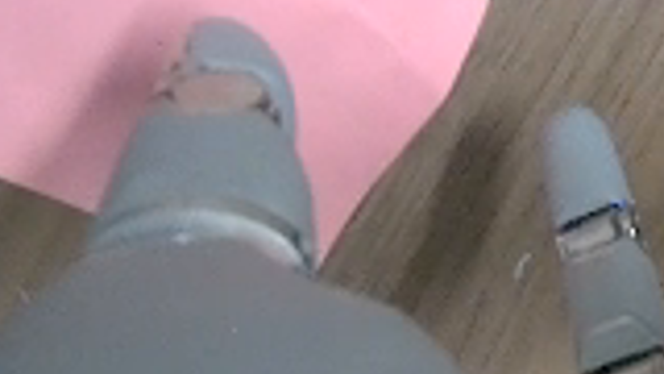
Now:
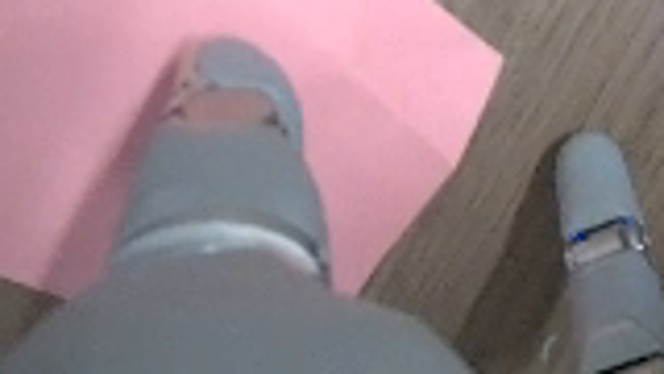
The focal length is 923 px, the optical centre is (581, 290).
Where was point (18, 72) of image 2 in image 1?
[52, 0]
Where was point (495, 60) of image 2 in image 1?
[482, 0]
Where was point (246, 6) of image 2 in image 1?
out of view
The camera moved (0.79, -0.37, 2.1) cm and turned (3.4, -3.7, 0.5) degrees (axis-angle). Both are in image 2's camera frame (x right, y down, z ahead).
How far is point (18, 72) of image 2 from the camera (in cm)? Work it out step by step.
Same point in image 1: (52, 0)
Lens distortion: small, but non-square pixels can throw off triangulation
Depth ≈ 14.5 cm
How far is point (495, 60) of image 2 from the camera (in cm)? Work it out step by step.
Same point in image 1: (482, 0)
Lens distortion: small, but non-square pixels can throw off triangulation
Depth ≈ 17.8 cm
